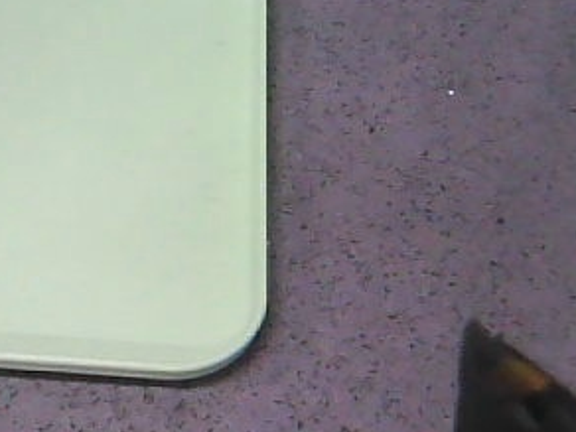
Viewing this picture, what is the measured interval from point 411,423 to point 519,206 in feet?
0.392

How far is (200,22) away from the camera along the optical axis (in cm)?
47.5

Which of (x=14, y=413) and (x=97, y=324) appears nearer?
(x=14, y=413)

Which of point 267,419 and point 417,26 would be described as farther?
point 417,26

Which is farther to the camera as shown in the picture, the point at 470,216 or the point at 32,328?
the point at 470,216

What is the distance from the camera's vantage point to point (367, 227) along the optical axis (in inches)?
15.77

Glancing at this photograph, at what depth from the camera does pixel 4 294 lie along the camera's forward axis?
352 millimetres

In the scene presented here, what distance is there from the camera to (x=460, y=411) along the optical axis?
0.117m

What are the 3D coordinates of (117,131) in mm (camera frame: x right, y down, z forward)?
(-74, -37, 415)

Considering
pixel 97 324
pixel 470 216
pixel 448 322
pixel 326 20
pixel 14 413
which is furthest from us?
pixel 326 20

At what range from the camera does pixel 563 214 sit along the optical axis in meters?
0.420

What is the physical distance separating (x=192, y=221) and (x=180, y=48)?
11.0 cm

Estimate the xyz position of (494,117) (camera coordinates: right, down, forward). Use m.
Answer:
(0.094, -0.046, 0.456)

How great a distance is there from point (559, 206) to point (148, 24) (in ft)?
0.678

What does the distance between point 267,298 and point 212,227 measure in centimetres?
4.7

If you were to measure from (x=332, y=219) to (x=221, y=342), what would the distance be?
0.260 ft

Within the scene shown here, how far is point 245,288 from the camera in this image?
0.366 meters

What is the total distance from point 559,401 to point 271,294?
0.895 feet

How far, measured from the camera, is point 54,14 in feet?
1.522

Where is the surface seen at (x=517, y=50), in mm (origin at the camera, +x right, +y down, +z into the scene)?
(113, -82, 492)

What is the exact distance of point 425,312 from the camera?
376 mm

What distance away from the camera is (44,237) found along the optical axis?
1.217ft

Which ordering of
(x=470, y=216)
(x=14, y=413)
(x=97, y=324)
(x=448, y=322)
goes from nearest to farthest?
(x=14, y=413) → (x=97, y=324) → (x=448, y=322) → (x=470, y=216)
